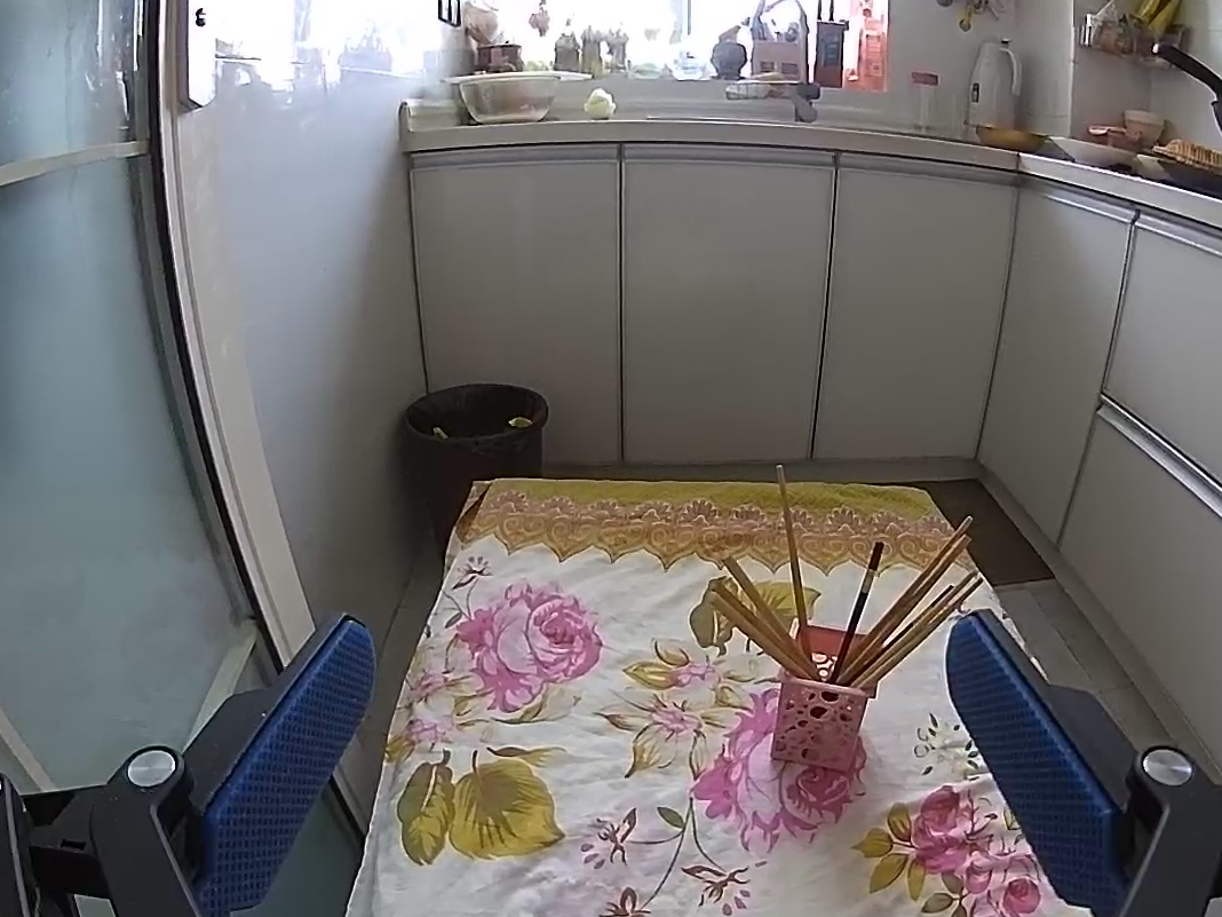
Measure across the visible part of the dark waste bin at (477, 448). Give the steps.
True size ≈ 22.3 cm
Edge pixels: (416, 472), (542, 442)
Size in pixels = sqrt((542 - 416)^2 + (472 - 442)^2) = 130 px
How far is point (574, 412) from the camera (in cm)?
142.7
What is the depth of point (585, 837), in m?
0.467
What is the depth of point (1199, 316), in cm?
78.5
